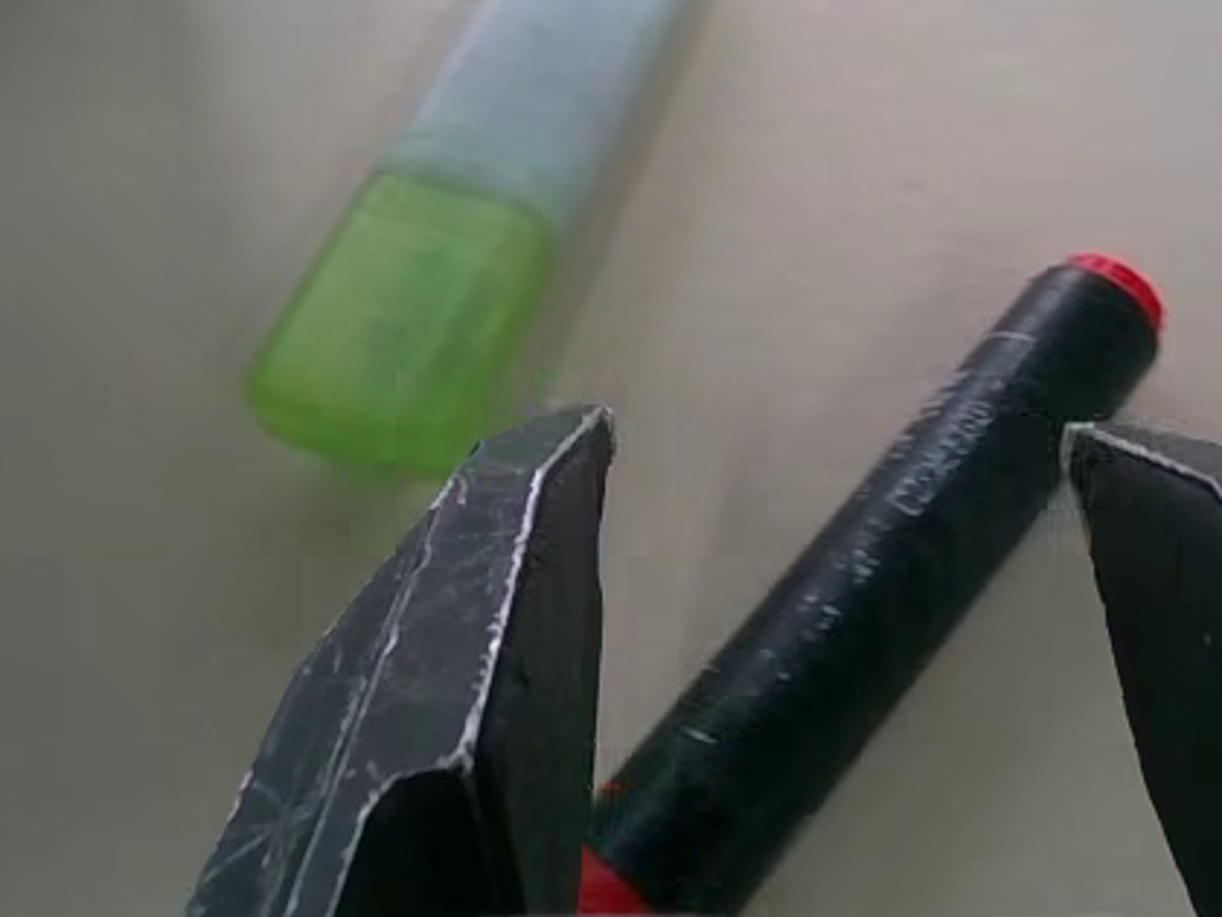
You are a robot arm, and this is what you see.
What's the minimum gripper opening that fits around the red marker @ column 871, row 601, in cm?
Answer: 1.7 cm
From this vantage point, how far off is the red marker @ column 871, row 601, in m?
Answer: 0.120 m
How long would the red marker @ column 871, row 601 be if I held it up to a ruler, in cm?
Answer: 8.6 cm
